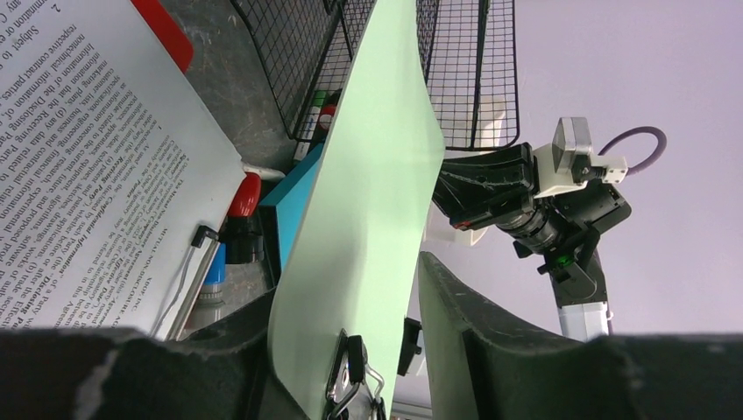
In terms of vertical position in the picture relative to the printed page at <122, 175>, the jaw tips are further down.
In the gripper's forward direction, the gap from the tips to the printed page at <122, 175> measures 5.2 centimeters.
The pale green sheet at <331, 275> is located 4.8 centimeters from the end effector's fingertips.
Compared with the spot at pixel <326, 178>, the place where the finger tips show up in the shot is lower.
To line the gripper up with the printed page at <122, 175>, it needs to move 12.4 centimeters to the left.
